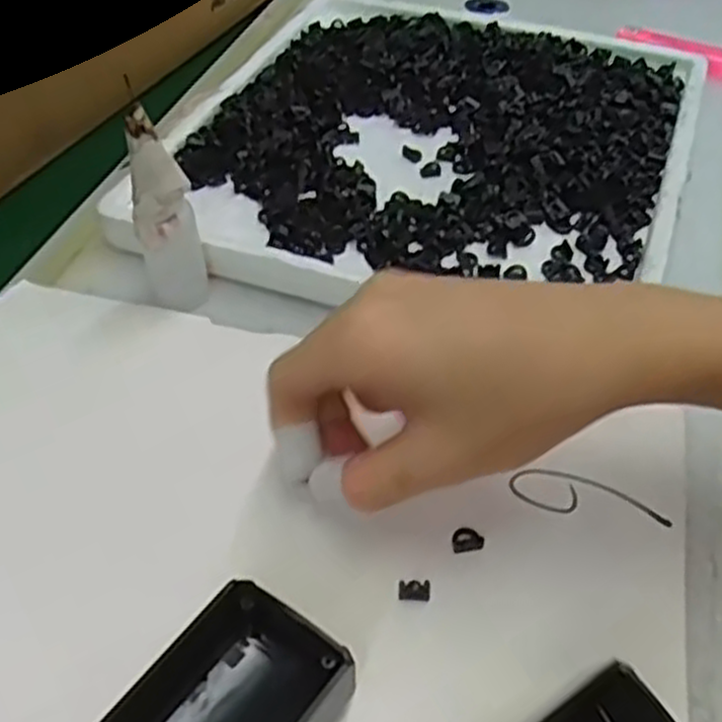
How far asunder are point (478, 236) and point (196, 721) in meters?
0.237

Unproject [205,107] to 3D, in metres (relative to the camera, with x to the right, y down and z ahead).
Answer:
(-0.085, -0.137, 0.438)

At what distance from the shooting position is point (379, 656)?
0.244 m

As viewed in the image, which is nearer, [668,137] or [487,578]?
[487,578]

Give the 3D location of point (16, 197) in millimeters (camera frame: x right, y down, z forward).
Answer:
(-189, -90, 441)

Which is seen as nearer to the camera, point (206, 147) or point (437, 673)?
point (437, 673)

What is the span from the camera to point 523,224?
369 mm

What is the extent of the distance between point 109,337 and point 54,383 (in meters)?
0.030

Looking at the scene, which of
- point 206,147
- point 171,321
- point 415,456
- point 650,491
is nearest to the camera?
point 415,456

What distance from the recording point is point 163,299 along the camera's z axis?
1.166 ft

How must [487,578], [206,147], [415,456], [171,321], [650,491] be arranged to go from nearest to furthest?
[415,456] → [487,578] → [650,491] → [171,321] → [206,147]

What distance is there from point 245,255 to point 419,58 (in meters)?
0.198

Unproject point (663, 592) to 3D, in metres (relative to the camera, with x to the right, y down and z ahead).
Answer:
(0.099, 0.076, 0.263)

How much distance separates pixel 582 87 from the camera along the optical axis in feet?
1.503

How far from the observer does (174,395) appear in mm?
336

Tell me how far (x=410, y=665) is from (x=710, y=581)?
106 mm

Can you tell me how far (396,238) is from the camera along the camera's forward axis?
365mm

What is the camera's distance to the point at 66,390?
1.081ft

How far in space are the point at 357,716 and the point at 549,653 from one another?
0.062m

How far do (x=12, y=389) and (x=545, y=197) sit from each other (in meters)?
0.253

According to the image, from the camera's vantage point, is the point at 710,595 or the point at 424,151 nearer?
the point at 710,595

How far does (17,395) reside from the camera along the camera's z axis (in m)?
0.323

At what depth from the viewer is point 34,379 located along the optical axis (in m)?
0.329
